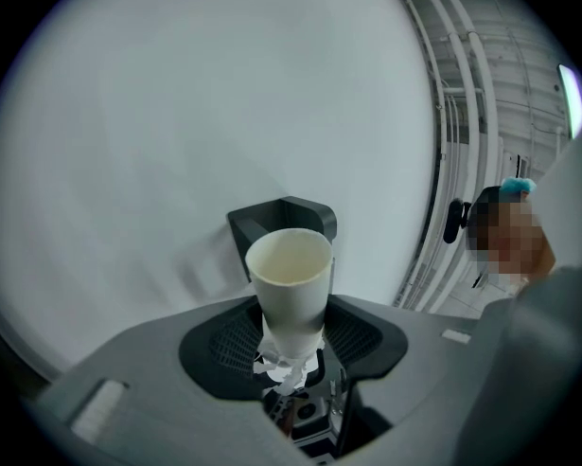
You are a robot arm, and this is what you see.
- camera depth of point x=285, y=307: 6.8 centimetres
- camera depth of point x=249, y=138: 16.4 centimetres
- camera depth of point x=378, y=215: 42.5 centimetres
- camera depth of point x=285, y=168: 20.6 centimetres
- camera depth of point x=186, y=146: 13.0 centimetres
